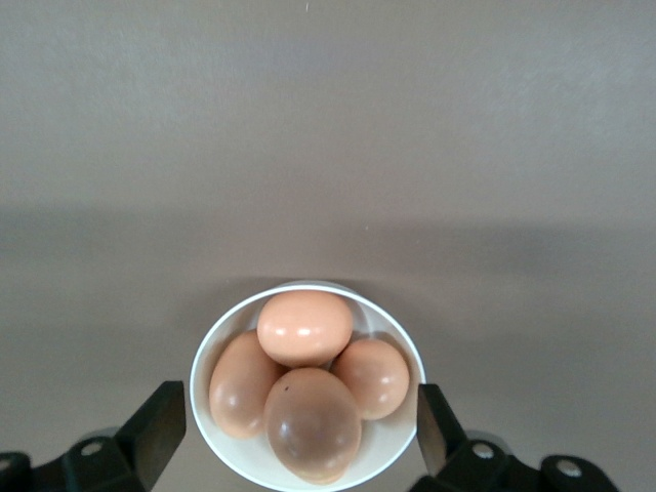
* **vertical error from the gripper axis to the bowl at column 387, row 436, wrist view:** 4.6 centimeters down
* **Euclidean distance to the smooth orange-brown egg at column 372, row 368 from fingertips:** 4.7 centimeters
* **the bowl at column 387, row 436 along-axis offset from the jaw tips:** 4.2 centimeters
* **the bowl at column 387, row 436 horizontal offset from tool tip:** 4.2 centimeters right
